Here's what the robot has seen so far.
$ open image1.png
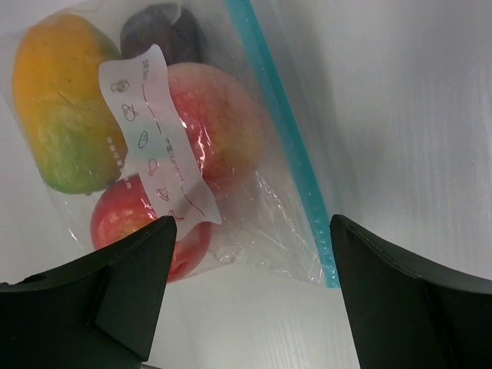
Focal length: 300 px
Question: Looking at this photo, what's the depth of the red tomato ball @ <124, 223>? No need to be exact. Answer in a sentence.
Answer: The camera is 150 mm from the red tomato ball @ <124, 223>.

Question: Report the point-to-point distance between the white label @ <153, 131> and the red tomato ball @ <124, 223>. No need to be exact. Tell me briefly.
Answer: Somewhere around 49 mm.

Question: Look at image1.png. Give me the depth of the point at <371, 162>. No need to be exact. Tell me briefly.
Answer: Depth: 174 mm.

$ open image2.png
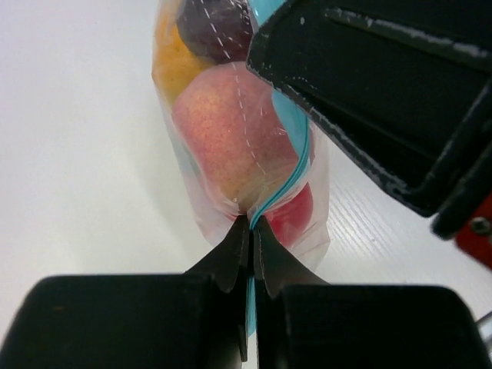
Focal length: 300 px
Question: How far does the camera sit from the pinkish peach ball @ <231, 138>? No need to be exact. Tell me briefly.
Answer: Approximately 143 mm.

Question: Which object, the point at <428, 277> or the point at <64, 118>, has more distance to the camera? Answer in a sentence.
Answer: The point at <64, 118> is the farther one.

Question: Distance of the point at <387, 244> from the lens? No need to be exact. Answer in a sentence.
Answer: The point at <387, 244> sits about 277 mm away.

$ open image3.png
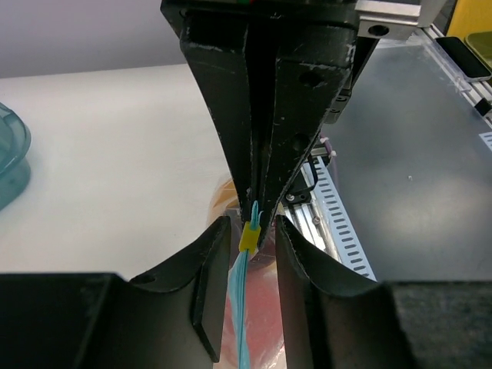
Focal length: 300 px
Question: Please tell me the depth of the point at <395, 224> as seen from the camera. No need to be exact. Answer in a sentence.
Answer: I'd estimate 468 mm.

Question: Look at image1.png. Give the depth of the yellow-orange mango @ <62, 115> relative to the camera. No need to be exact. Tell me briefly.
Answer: About 158 mm from the camera.

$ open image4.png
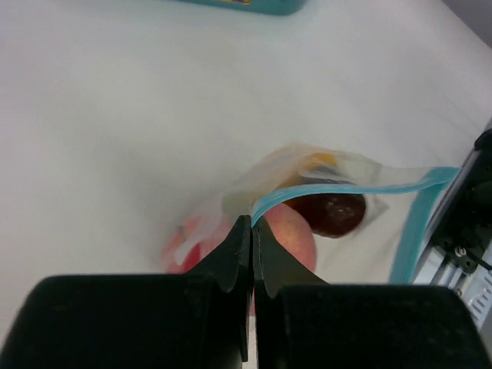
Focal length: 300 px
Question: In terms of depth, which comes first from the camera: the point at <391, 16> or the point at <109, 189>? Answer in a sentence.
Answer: The nearer one is the point at <109, 189>.

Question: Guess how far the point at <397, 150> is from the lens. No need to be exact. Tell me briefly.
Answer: Around 411 mm.

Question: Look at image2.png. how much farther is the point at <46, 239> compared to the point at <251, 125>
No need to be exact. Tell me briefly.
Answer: Something like 149 mm.

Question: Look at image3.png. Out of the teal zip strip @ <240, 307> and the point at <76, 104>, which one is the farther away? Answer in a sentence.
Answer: It would be the point at <76, 104>.

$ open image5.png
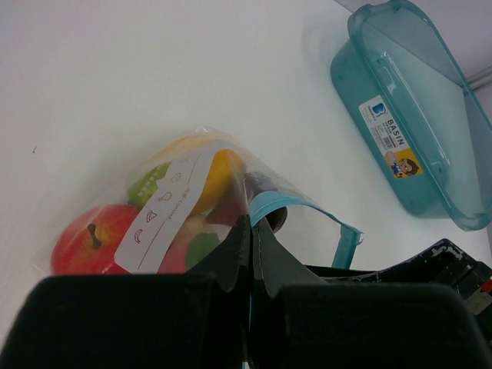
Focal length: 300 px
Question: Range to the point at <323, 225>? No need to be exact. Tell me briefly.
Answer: 388 mm.

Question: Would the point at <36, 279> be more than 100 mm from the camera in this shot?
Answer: yes

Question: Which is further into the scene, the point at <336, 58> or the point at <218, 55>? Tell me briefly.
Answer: The point at <336, 58>.

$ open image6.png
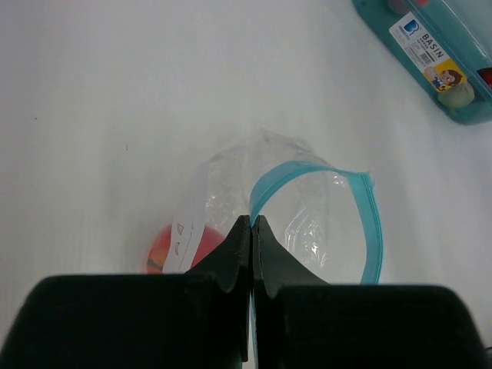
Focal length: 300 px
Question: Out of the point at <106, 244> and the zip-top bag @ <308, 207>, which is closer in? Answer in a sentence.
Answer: The point at <106, 244> is closest.

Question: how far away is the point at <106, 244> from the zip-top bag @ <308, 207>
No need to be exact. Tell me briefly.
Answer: Best guess: 218 mm.

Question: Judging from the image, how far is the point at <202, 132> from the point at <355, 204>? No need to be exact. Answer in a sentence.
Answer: My estimate is 208 mm.

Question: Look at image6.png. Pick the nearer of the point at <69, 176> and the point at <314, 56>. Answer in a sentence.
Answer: The point at <69, 176> is closest.

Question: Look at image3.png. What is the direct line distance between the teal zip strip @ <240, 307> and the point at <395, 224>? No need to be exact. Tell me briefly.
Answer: Approximately 384 mm.

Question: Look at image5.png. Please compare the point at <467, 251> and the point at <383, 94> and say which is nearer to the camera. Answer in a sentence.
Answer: The point at <383, 94> is closer to the camera.

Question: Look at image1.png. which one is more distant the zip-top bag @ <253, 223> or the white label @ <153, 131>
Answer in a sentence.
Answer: That would be the zip-top bag.

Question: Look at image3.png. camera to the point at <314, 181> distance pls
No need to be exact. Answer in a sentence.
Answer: That's 489 mm.

